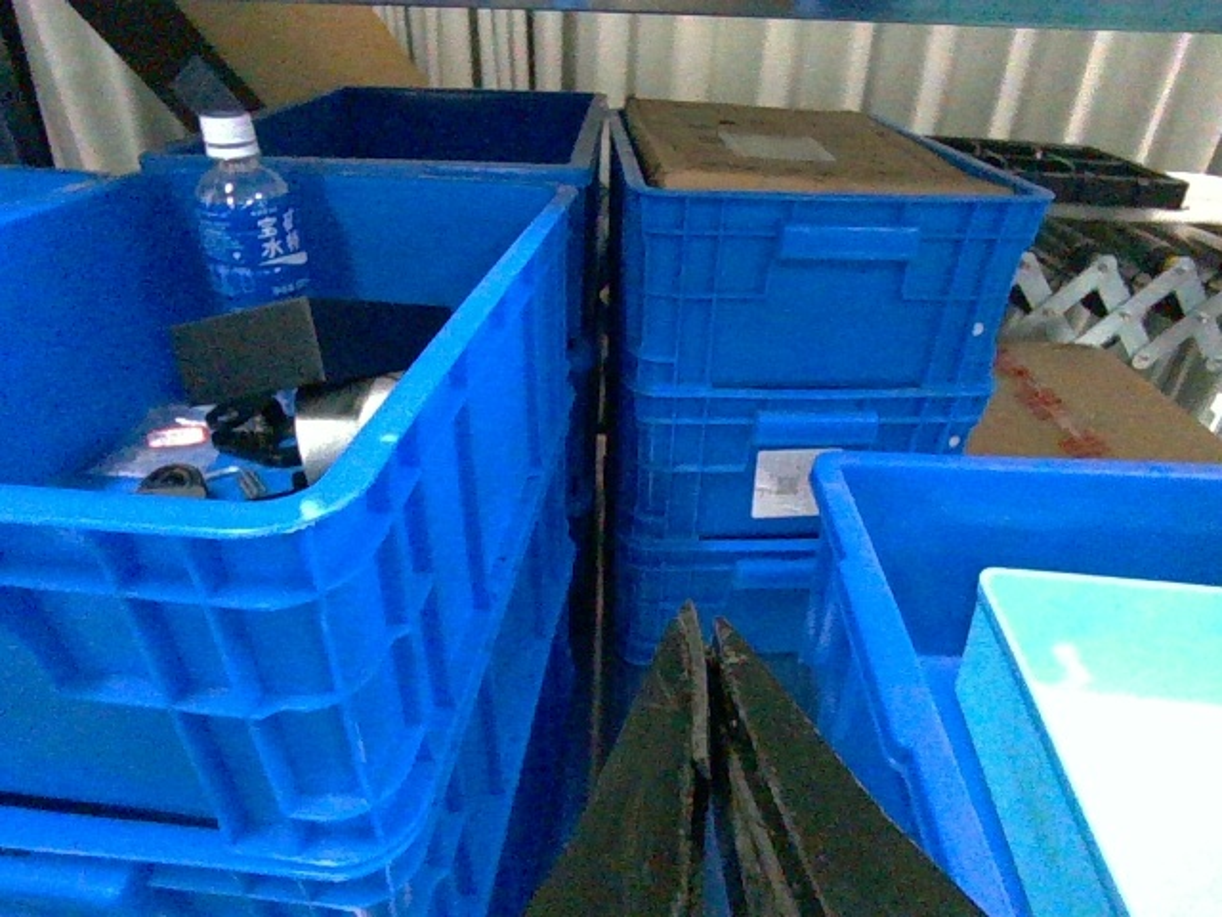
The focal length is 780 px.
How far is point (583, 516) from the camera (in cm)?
75.5
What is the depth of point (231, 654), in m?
0.226
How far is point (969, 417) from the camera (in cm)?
65.8
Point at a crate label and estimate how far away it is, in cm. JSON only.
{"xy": [783, 469], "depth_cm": 67.2}
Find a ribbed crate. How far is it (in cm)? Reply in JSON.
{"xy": [749, 287], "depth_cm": 58.7}
